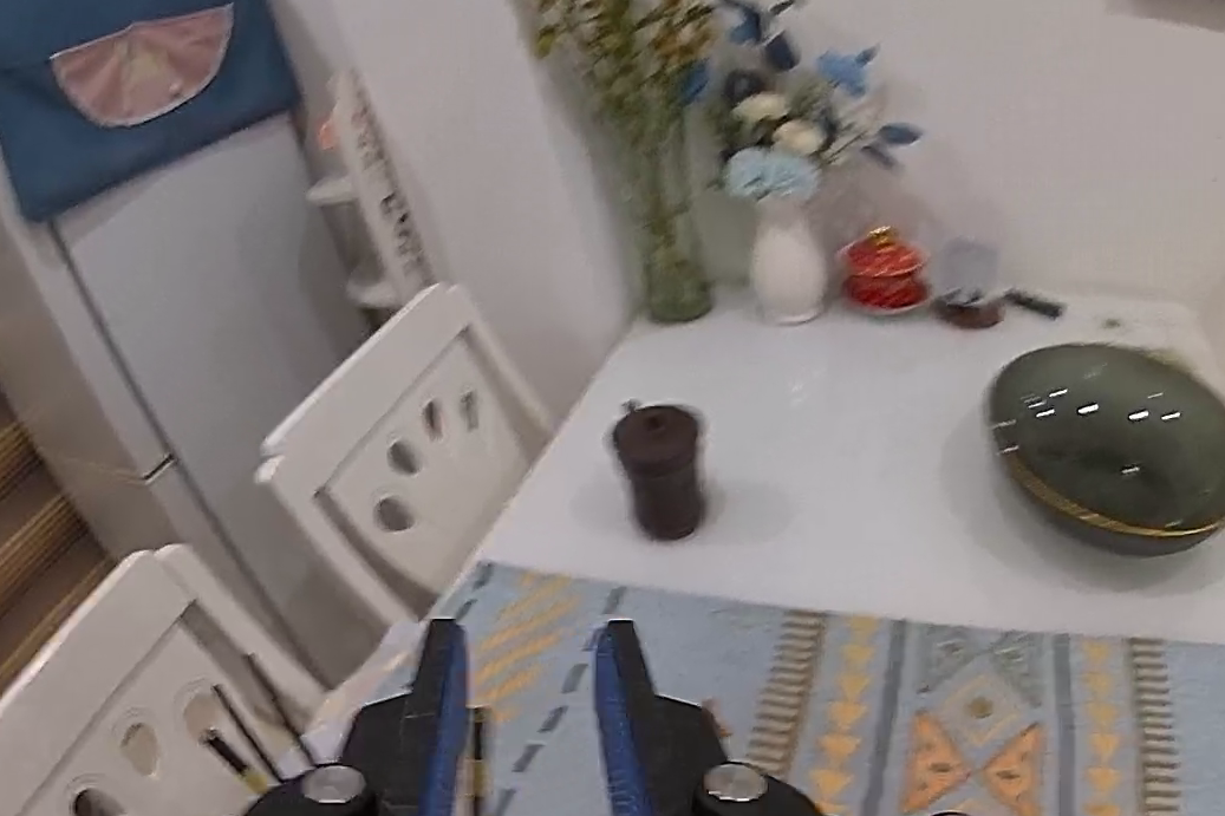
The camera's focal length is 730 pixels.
Measure the dark ribbed cup at pixel 662,474 for me, longest side. In millimeters, please.
118

How wide does the dark ribbed cup at pixel 662,474 measure, in millimeters?
65

Work out how far the dark ribbed cup at pixel 662,474 is from the camera's viewpoint. In millimeters, please.
565

What depth does the camera see the dark green bowl at pixel 1122,462 at, in millimeters?
477

